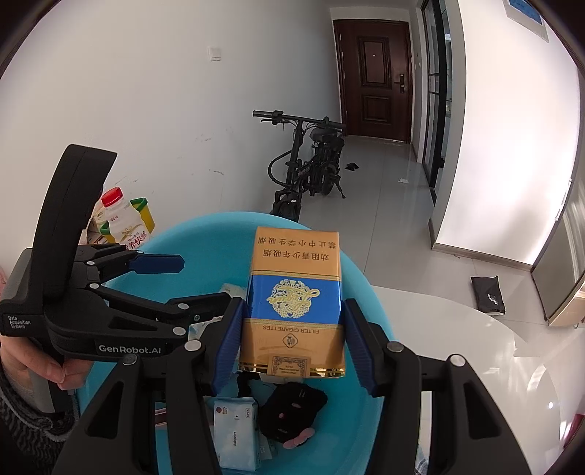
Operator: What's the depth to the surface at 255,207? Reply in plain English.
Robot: 157.5 centimetres.
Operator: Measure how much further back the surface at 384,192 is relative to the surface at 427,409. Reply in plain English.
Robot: By about 179.8 centimetres.
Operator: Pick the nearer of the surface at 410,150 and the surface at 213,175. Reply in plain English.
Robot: The surface at 213,175 is nearer.
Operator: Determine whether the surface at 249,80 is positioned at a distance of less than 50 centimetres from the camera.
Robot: no
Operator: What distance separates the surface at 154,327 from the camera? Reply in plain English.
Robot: I'd say 9.5 centimetres.
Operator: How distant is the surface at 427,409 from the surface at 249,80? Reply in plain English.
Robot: About 162.5 centimetres, straight-line.
